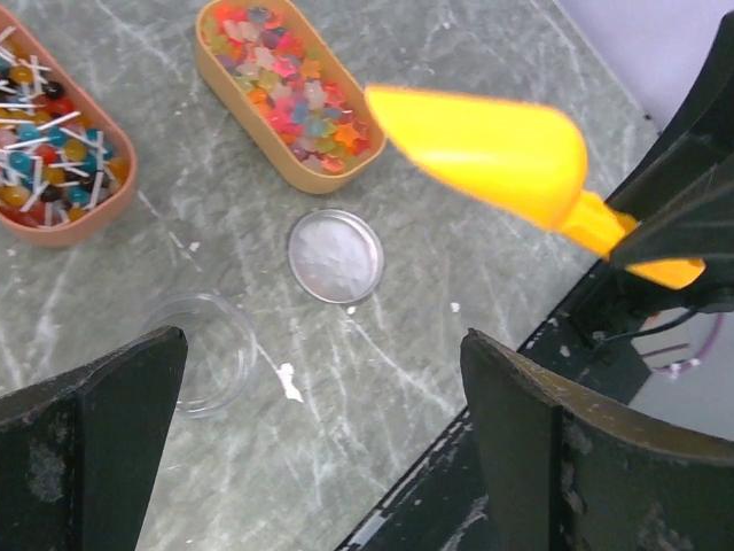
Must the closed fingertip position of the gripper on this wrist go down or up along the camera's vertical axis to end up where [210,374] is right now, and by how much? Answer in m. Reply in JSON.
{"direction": "down", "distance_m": 0.058}

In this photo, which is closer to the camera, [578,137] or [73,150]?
[578,137]

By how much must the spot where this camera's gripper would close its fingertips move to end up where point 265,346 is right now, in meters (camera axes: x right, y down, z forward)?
(-0.068, 0.038, 0.247)

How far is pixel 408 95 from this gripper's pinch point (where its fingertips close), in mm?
122

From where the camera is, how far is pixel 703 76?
0.255m

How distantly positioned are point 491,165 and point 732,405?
563 mm

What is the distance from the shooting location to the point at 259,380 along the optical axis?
0.387 metres

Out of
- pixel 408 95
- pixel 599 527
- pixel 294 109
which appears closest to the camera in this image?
pixel 599 527

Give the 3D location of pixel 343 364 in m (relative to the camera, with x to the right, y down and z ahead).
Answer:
(-0.020, 0.075, 0.417)

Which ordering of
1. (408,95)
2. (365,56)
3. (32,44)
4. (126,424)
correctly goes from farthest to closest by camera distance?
1. (365,56)
2. (32,44)
3. (408,95)
4. (126,424)

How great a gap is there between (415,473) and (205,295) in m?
0.228

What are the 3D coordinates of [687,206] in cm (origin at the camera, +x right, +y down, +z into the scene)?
(15.6, -3.4, 24.9)

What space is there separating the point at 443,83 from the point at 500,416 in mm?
504

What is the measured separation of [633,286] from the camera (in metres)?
0.537

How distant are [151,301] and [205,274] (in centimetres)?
4.6

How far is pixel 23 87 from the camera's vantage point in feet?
1.152

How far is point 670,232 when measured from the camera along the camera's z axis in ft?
0.860

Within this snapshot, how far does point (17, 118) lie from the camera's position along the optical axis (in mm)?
335

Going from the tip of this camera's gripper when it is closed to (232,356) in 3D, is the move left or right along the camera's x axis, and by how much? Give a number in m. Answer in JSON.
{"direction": "left", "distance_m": 0.092}

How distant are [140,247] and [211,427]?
0.149m

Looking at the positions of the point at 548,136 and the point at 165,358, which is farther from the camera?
the point at 548,136

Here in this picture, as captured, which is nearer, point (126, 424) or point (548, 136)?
point (126, 424)

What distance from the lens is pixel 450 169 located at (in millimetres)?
210

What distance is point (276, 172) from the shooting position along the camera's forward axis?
441mm

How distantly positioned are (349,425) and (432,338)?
0.370 ft

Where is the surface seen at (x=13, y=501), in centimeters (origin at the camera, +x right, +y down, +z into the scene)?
(-5.2, 3.3, 6.9)

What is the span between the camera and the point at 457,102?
0.716 ft
